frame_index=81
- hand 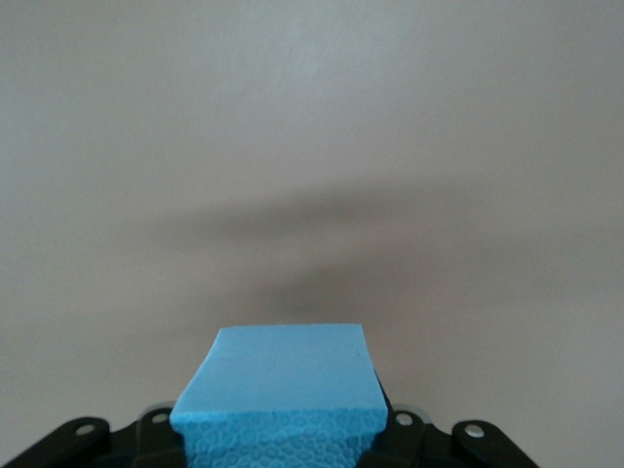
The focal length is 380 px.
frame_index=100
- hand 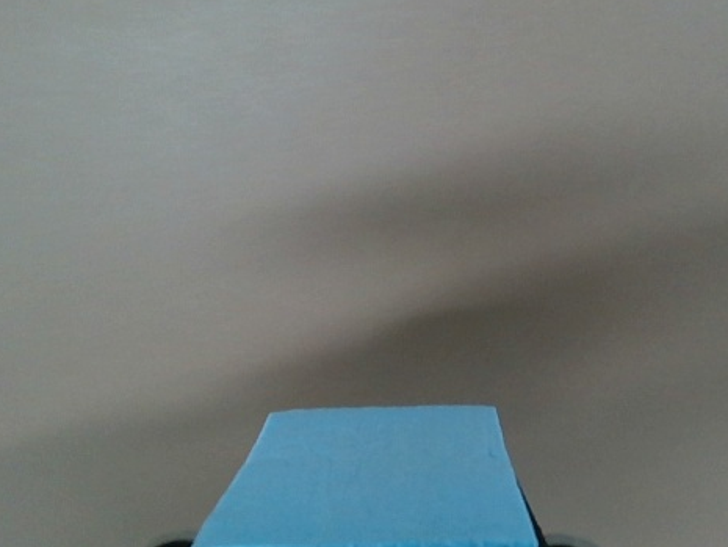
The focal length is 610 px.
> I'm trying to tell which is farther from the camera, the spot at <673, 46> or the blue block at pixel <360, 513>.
spot at <673, 46>
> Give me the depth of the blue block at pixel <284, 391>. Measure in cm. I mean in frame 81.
11.8
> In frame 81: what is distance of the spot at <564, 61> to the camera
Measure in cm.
26.3
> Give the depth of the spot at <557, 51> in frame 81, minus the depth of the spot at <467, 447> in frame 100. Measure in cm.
11.8
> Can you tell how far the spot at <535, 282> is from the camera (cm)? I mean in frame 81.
31.8
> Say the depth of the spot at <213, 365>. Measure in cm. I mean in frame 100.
30.3
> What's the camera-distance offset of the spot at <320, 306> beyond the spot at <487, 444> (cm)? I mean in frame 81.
22.1
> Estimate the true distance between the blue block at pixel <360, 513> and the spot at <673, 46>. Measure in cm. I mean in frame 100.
25.1
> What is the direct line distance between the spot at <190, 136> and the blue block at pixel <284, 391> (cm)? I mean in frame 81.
21.4
